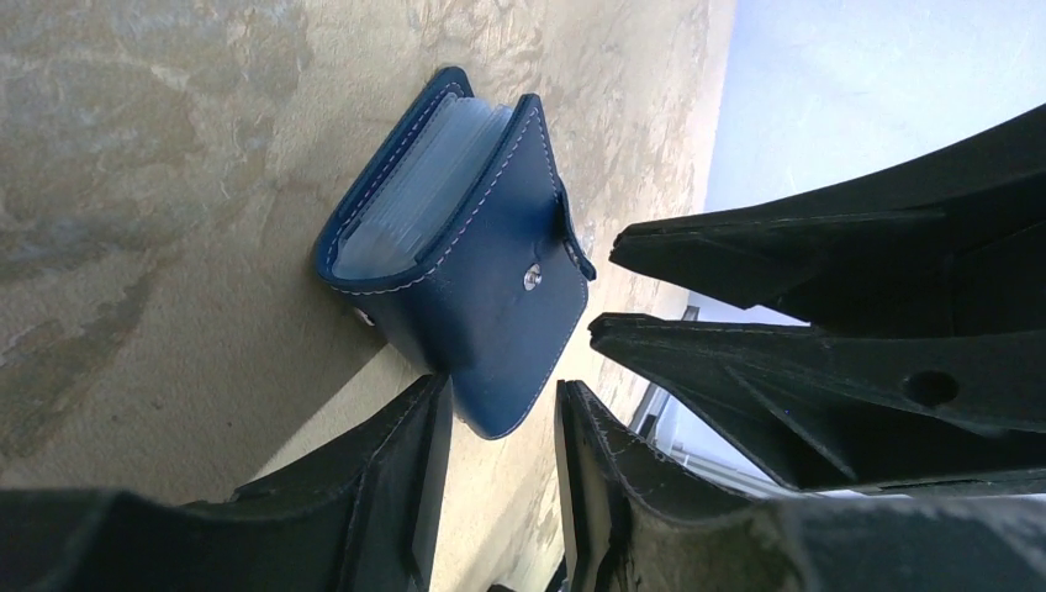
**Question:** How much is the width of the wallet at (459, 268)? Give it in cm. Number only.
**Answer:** 6.9

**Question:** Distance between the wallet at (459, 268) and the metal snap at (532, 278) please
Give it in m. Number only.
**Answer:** 0.043

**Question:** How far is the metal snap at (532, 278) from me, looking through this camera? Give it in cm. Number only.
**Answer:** 16.7

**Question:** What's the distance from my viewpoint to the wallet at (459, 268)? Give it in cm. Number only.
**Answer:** 12.8

